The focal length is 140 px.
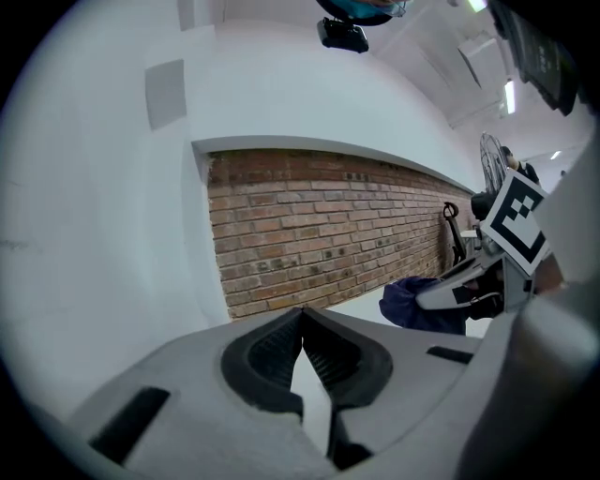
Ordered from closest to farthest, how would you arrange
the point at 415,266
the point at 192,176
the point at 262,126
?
the point at 192,176, the point at 262,126, the point at 415,266

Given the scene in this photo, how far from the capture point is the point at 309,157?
0.68 m

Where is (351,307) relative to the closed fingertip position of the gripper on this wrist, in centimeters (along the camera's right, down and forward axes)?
(15.8, 17.0, 32.1)

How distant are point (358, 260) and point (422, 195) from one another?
0.96m

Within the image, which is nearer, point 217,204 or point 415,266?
point 217,204

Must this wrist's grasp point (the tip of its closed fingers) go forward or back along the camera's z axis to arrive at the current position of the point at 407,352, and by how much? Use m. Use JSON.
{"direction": "back", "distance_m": 0.068}

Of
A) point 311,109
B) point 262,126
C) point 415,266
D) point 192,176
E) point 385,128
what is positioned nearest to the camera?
point 192,176

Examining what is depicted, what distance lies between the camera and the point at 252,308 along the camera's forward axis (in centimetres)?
57.6

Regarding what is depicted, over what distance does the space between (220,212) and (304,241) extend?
39.2 centimetres

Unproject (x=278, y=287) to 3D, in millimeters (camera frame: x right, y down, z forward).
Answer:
(-101, 210, 616)

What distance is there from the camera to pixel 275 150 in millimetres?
621

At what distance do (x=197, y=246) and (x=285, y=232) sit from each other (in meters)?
0.36

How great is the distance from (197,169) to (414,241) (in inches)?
55.99

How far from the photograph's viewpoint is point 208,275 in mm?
458

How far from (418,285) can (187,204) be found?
59.5cm

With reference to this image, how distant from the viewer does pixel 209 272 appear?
0.47m

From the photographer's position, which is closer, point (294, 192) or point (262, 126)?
point (262, 126)

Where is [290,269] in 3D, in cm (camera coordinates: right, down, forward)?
(-5.1, 13.1, 63.5)

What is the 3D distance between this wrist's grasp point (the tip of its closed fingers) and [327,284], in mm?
619

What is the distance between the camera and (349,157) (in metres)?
0.76

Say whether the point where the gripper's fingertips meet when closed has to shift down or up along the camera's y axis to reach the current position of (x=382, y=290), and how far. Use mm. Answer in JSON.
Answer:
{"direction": "down", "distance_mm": 144}

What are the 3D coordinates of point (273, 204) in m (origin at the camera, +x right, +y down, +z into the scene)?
(-0.126, -0.162, 0.618)

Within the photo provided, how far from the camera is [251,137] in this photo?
1.497 feet

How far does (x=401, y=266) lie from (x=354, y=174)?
2.330 ft

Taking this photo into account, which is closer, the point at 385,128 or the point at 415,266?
the point at 385,128

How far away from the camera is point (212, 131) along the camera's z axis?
1.294 ft

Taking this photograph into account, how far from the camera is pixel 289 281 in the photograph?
0.63m
